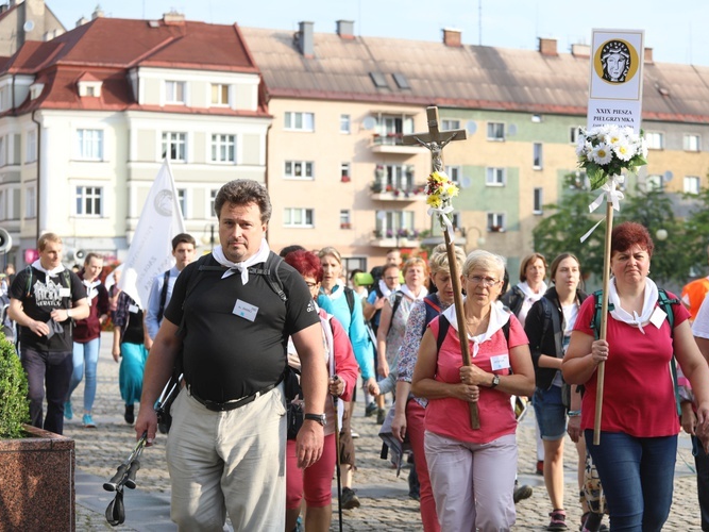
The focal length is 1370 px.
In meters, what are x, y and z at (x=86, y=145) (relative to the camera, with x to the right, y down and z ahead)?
(-13.54, -6.10, 69.22)

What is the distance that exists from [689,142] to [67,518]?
7553 centimetres

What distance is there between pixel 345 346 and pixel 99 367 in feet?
65.6

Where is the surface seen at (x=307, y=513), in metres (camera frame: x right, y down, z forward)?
(-0.27, 1.42, 7.85)

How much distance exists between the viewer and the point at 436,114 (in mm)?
7110

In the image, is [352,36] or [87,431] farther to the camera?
[352,36]

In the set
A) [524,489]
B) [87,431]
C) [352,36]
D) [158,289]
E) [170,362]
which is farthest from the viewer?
[352,36]

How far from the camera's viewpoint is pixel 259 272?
6.19 metres

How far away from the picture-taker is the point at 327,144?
71122mm

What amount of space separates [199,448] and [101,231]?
211ft

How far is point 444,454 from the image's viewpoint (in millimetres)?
7087

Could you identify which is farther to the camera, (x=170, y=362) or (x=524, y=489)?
(x=524, y=489)

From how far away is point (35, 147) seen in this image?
70.8 meters

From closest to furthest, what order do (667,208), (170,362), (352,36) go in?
(170,362) → (667,208) → (352,36)

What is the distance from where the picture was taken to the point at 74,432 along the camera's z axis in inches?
600

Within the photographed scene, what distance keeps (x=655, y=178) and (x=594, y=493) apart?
72.7 meters

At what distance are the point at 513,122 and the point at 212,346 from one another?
229 feet

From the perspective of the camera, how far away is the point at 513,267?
249 ft

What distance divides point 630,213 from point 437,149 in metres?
59.4

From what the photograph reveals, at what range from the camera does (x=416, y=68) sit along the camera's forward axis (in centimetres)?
7476

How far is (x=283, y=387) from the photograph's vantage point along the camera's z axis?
6.30m

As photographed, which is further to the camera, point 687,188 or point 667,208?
point 687,188

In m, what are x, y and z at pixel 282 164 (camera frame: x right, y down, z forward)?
(-3.73, -5.24, 70.68)
